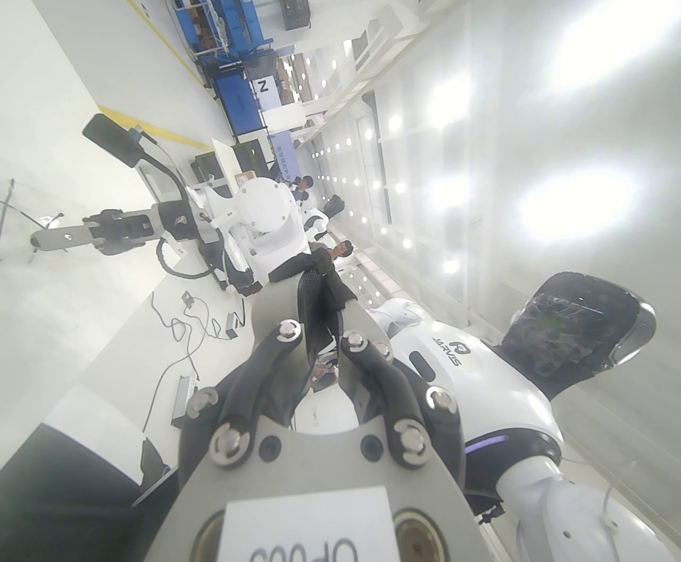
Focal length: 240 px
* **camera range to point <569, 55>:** 268.7 centimetres
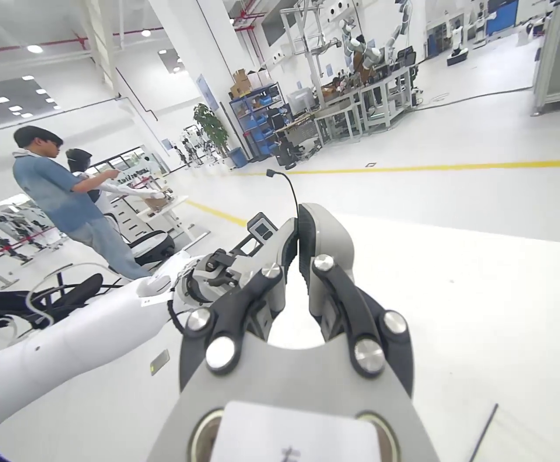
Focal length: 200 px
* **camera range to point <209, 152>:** 679.6 centimetres
